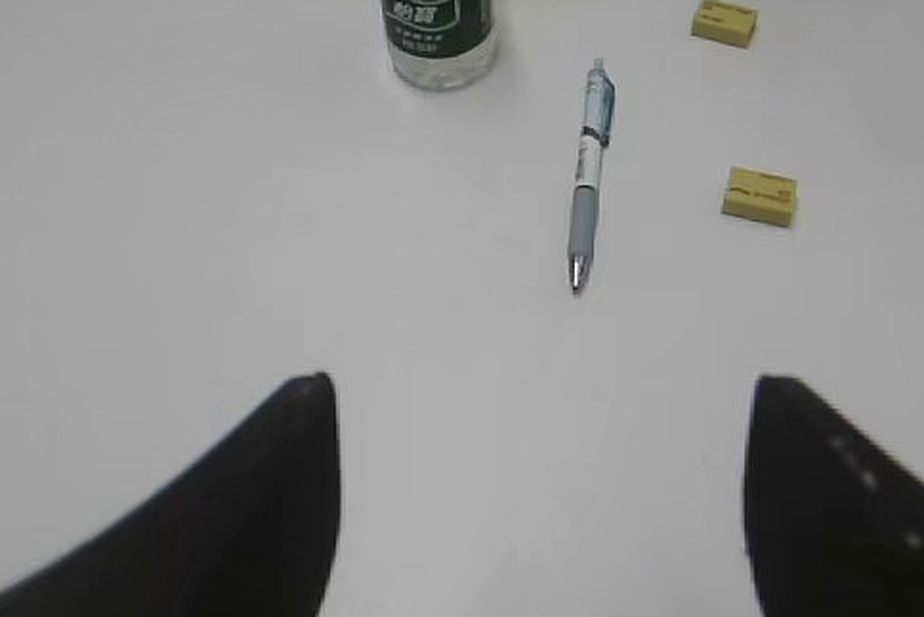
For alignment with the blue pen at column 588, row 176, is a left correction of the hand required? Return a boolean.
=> False
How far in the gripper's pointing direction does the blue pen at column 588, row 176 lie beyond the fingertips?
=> 0.325 m.
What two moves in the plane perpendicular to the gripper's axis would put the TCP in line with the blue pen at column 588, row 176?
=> 0.029 m to the right, 0.080 m down.
